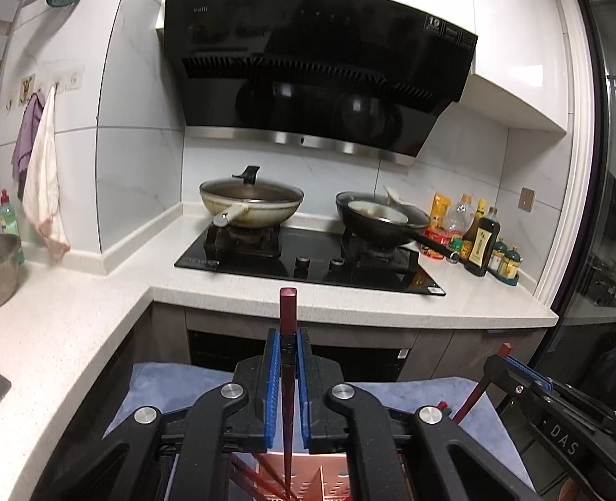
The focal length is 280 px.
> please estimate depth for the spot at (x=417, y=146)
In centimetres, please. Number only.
97.7
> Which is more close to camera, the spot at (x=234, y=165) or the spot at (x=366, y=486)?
spot at (x=366, y=486)
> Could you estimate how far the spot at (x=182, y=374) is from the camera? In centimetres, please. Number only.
42.8
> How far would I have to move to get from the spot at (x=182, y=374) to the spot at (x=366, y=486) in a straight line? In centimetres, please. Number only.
48.0
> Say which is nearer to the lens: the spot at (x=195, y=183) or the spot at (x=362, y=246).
spot at (x=362, y=246)
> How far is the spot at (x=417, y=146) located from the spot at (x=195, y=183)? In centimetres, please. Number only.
89.7
